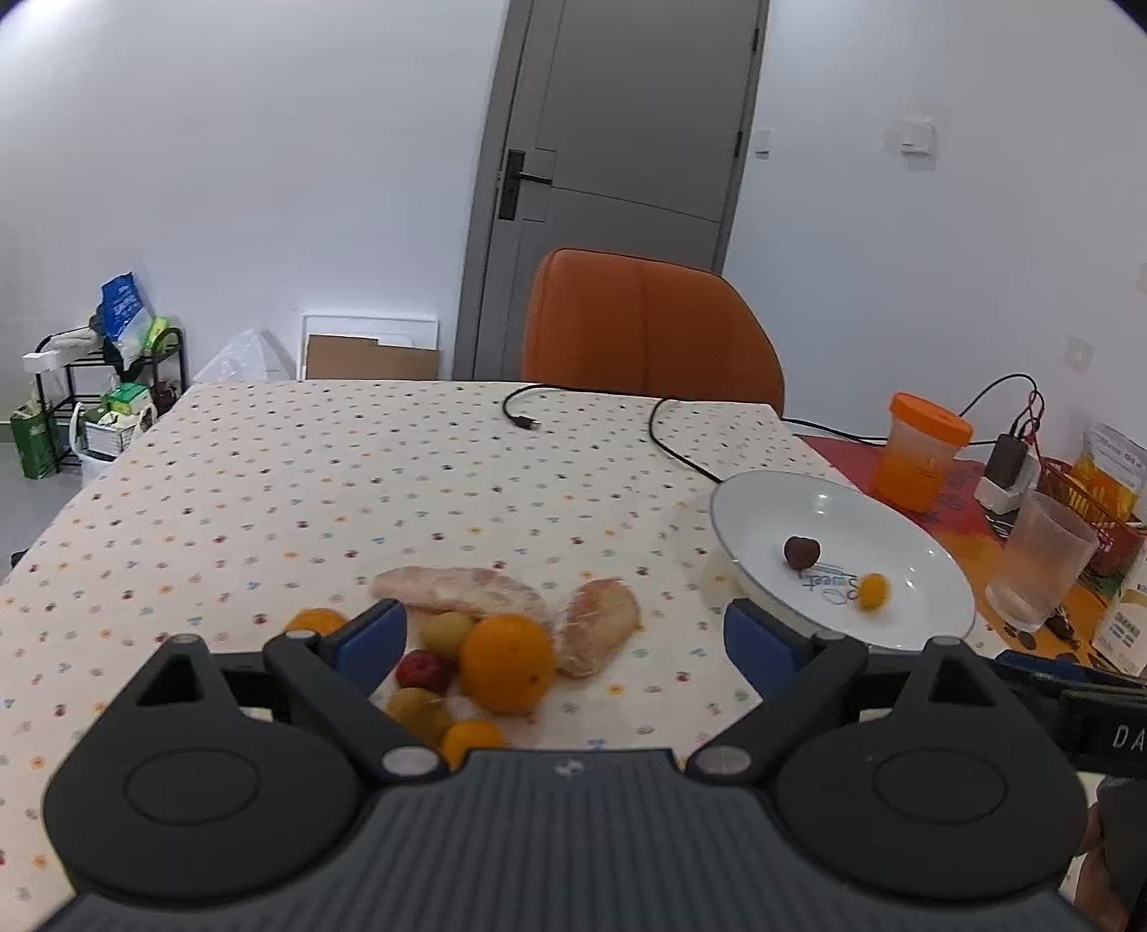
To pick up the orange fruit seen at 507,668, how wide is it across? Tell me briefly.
4.0 cm
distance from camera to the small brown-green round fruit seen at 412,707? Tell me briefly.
18.9 cm, roughly.
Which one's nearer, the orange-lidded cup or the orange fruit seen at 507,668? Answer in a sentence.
That's the orange fruit.
